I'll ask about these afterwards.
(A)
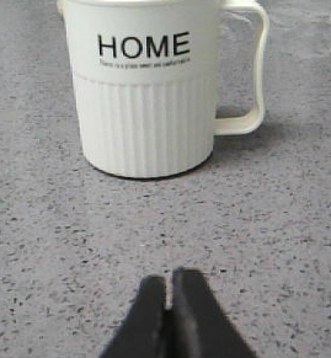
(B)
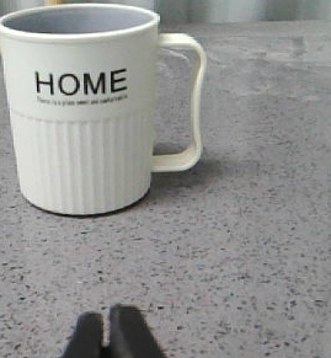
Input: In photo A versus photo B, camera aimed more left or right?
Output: Left
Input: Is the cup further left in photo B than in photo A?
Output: Yes
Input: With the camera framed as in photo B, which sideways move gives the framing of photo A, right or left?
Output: Left
